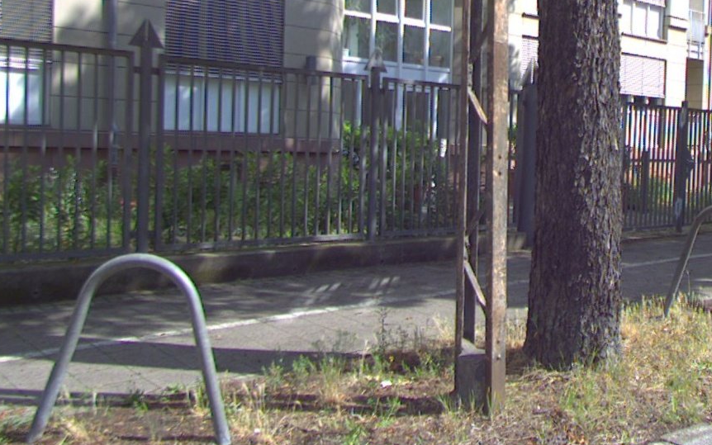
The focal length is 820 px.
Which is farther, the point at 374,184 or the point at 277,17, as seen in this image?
the point at 277,17

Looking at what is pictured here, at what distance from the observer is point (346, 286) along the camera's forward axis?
7683 millimetres

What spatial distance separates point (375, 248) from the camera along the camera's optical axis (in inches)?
350

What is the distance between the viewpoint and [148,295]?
23.8 feet

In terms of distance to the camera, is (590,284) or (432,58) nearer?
(590,284)

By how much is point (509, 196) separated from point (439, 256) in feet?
17.5

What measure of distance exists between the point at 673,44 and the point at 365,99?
52.0 feet

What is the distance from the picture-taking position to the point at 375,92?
8.90 m

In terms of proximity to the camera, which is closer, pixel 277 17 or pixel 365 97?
pixel 365 97

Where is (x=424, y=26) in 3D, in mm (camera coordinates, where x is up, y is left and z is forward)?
(4010, -1453, 17265)

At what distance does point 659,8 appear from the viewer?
21452 mm

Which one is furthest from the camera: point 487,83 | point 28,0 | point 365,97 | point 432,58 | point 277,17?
point 432,58

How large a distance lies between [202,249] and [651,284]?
4374mm

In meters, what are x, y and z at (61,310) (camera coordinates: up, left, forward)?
(-0.63, 2.20, 6.80)

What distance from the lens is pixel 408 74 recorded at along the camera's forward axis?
17183 millimetres

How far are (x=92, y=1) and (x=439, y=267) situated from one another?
7315 mm

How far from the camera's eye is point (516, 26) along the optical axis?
12.9 ft

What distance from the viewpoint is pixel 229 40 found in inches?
562

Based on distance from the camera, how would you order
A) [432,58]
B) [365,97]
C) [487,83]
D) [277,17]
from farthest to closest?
[432,58]
[277,17]
[365,97]
[487,83]

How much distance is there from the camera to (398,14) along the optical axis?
2036 cm

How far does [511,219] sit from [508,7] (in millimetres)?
1030

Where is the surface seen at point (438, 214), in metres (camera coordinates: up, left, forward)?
(0.09, -0.97, 9.64)

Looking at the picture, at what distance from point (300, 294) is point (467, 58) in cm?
362
